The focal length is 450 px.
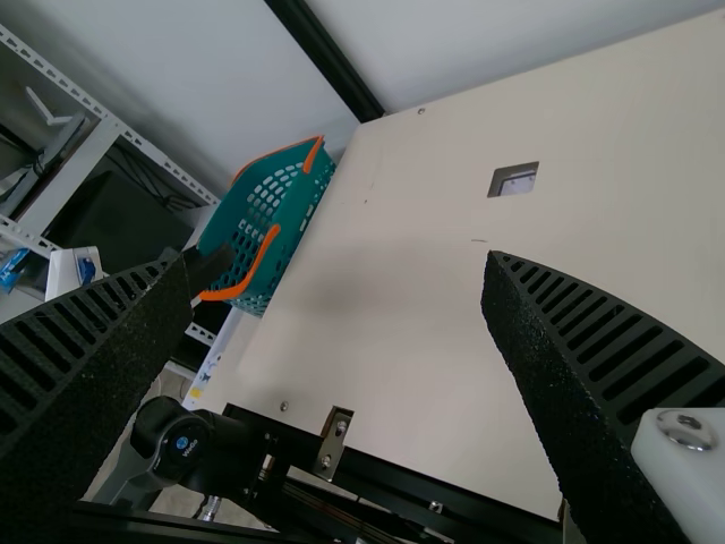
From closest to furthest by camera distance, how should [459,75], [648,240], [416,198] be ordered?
[648,240], [416,198], [459,75]

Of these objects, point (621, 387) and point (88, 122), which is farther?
point (88, 122)

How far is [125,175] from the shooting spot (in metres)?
1.37

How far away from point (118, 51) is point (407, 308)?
1.04m

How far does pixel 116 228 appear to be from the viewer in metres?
1.24

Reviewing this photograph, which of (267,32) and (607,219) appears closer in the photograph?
(607,219)

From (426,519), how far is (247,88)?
38.15 inches

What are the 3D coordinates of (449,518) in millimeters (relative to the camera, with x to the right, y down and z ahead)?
(80, 231, 413)

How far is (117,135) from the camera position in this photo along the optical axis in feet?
3.92

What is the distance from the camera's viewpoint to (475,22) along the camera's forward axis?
2.314ft

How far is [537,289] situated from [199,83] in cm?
118.2

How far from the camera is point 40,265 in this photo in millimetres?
1160

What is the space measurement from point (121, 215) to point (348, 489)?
1.08 metres

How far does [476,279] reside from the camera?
536 millimetres

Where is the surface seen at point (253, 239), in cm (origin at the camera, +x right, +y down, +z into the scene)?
(-25.7, -7.4, 103.7)

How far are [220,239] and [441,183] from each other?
54.0 cm

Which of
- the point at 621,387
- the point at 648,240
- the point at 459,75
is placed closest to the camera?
the point at 621,387

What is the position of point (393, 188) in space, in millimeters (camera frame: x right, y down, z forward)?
(50, -137, 738)

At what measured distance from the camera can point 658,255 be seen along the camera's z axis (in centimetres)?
41.9

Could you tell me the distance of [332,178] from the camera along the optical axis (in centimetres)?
88.6

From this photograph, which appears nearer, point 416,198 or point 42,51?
point 416,198

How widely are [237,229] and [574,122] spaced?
2.373 ft

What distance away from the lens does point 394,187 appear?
0.74 m
